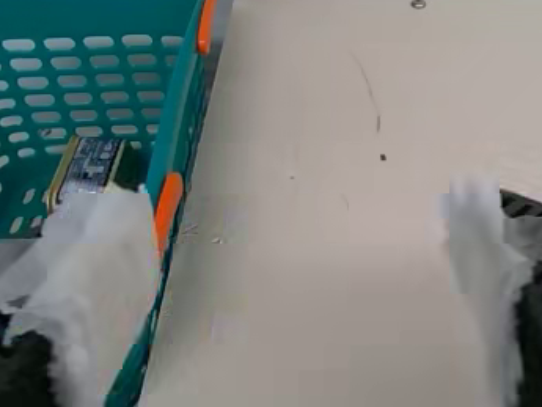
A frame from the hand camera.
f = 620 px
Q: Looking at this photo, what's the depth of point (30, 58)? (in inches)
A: Roughly 22.4 inches.
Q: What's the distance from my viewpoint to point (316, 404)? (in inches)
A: Roughly 12.1 inches.
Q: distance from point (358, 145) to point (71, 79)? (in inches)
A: Roughly 11.6 inches.
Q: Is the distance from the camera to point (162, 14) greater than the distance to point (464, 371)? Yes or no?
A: Yes.
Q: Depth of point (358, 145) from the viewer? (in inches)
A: Roughly 16.9 inches.
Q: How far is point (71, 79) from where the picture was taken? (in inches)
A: Roughly 22.9 inches.
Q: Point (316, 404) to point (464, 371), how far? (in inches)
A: Roughly 3.1 inches.
